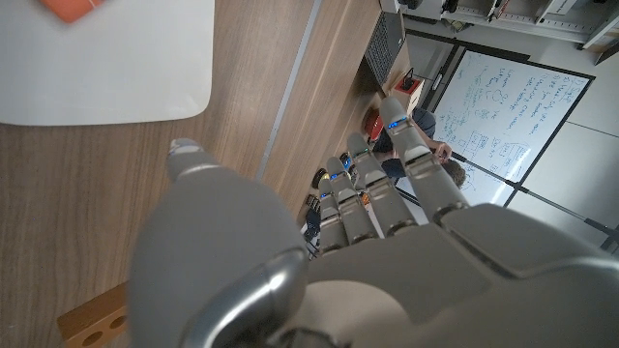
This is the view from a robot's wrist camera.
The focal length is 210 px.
Q1. The whiteboard at x=503, y=107 — depth?
[A] 96.8 centimeters
[B] 163.0 centimeters
[C] 57.4 centimeters
A1. [B] 163.0 centimeters

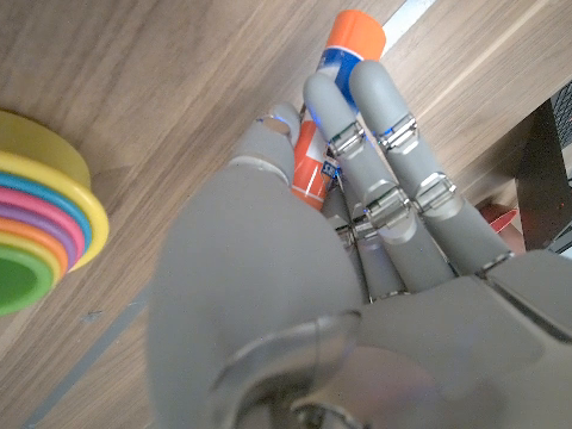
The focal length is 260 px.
Q2. Point x=250, y=37 — depth?
[A] 16.5 centimeters
[B] 8.2 centimeters
A2. [A] 16.5 centimeters

